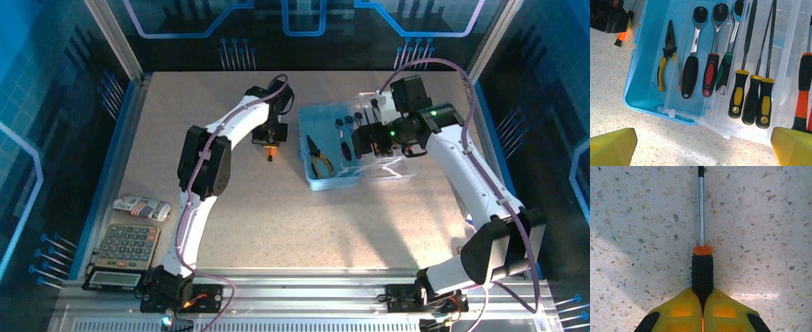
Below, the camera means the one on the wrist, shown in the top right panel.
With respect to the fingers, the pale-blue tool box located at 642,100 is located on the left.
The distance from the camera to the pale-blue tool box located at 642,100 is 28.6 centimetres.
